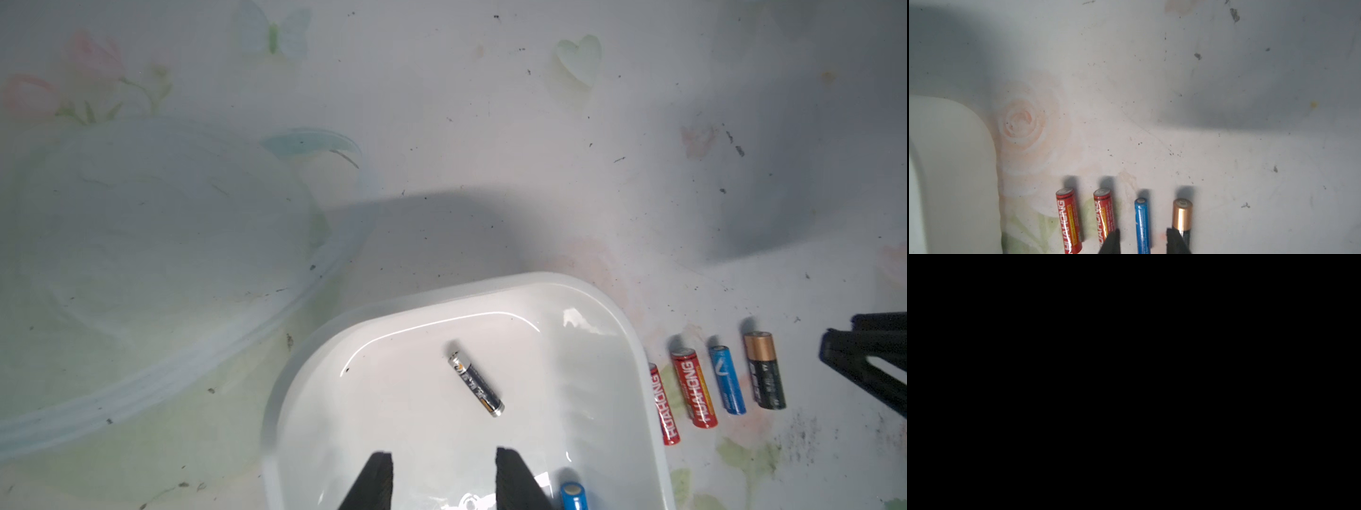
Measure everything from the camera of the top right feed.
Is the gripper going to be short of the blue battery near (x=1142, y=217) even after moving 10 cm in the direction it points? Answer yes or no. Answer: no
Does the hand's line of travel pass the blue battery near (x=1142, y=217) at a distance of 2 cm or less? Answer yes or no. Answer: no
